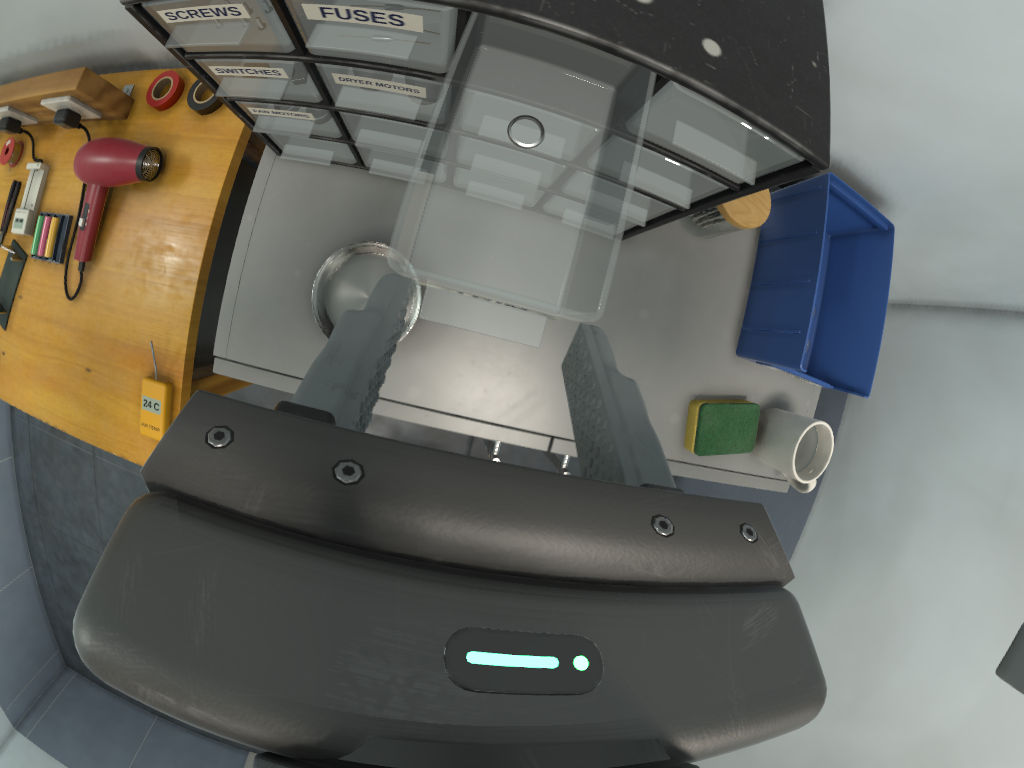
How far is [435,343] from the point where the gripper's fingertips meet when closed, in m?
0.306

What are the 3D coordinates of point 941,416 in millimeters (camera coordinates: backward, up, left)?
(-543, -62, -822)

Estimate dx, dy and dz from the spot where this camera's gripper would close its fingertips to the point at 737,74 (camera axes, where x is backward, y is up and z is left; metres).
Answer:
(-0.002, 0.128, -0.116)

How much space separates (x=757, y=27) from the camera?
150mm

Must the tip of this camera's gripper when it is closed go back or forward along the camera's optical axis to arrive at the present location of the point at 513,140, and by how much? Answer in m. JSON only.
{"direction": "forward", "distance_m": 0.057}

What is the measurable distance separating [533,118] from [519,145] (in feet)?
0.062

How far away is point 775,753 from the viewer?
622 millimetres

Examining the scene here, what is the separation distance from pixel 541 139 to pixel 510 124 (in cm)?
1.9

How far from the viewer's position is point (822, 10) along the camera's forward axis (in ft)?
0.503

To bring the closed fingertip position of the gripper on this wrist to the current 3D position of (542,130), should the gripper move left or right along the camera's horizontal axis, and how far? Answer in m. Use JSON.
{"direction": "right", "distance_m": 0.024}

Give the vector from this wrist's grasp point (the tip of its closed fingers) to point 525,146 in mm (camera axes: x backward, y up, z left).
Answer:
(-58, 106, -15)

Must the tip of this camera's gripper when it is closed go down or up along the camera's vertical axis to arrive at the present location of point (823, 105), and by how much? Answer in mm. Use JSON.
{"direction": "up", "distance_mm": 133}

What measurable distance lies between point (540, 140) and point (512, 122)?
18mm

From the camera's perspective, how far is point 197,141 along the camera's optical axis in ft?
1.400

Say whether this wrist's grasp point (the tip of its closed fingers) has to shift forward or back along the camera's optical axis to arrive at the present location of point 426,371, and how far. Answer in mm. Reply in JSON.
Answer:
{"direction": "forward", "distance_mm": 300}

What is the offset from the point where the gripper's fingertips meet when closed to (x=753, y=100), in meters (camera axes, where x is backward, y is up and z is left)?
(-0.005, 0.116, -0.124)

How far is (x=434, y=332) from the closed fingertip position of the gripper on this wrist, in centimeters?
30.5

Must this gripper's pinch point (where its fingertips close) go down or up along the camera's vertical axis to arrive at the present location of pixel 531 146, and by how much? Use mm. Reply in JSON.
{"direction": "up", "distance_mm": 106}

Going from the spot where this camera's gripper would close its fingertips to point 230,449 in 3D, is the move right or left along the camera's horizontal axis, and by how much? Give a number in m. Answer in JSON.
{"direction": "left", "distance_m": 0.033}

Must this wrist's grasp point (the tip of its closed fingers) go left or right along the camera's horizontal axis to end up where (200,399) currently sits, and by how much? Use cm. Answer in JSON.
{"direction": "left", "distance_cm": 4.2}
